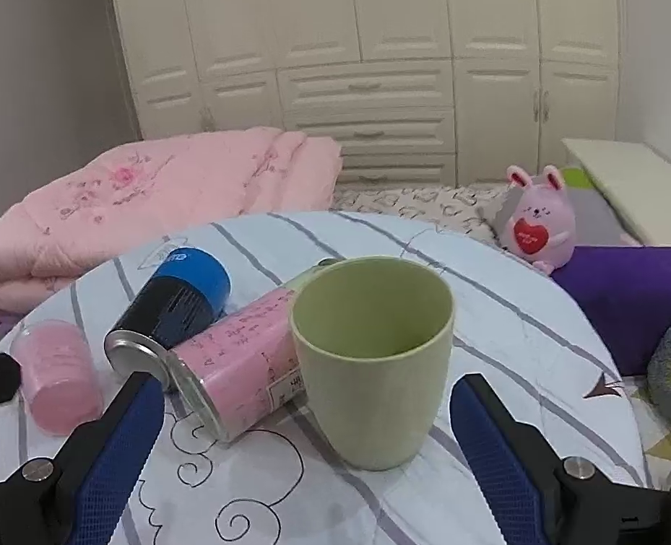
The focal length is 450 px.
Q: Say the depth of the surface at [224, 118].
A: Estimated at 201.5 cm.
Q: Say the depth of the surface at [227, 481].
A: Estimated at 23.3 cm.
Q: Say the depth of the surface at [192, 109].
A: Estimated at 201.1 cm.
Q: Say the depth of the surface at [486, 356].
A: Estimated at 29.7 cm.
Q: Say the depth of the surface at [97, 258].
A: Estimated at 87.5 cm.
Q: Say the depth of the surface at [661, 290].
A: Estimated at 55.3 cm.
